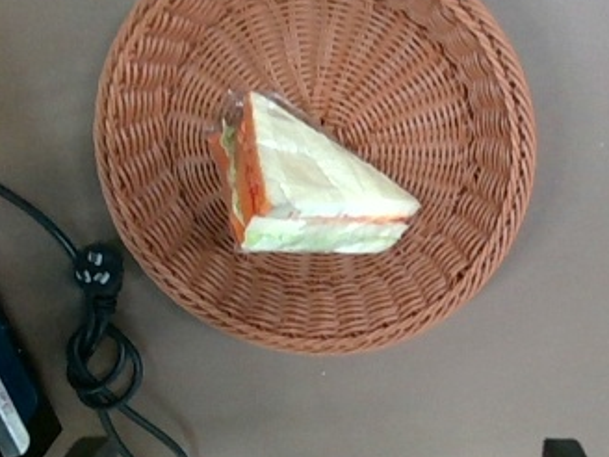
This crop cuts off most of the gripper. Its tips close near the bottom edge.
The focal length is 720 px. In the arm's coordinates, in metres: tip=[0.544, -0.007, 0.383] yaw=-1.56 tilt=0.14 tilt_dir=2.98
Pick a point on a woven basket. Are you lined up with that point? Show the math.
Woven basket: pixel (336, 19)
Spot straight below the gripper: (380, 137)
Offset right in the image ≈ -0.028 m
Offset up in the image ≈ 0.082 m
Image right, in the arm's axes = (cos(yaw), sin(yaw)) = (cos(-1.56), sin(-1.56)) = (0.011, -1.000)
Image up, in the arm's axes = (-sin(yaw), cos(yaw)) = (1.000, 0.011)
Move = offset right × image right + offset up × image up = -0.028 × (0.011, -1.000) + 0.082 × (1.000, 0.011) = (0.082, 0.029) m
Target = tip + move = (0.544, -0.007) + (0.082, 0.029) = (0.626, 0.022) m
Distance to move = √(0.082² + 0.029²) = 0.087 m
Lined up (within 0.02 m)? 0.087 ≥ 0.02, so no
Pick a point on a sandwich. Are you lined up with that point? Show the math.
Sandwich: pixel (303, 195)
Spot straight below the gripper: (380, 137)
Offset right in the image ≈ -0.043 m
Offset up in the image ≈ -0.016 m
Image right, in the arm's axes = (cos(yaw), sin(yaw)) = (cos(-1.56), sin(-1.56)) = (0.011, -1.000)
Image up, in the arm's axes = (-sin(yaw), cos(yaw)) = (1.000, 0.011)
Move = offset right × image right + offset up × image up = -0.043 × (0.011, -1.000) + (-0.016) × (1.000, 0.011) = (-0.016, 0.043) m
Target = tip + move = (0.544, -0.007) + (-0.016, 0.043) = (0.528, 0.036) m
Distance to move = √((-0.016)² + 0.043²) = 0.046 m
Lined up (within 0.02 m)? 0.046 ≥ 0.02, so no
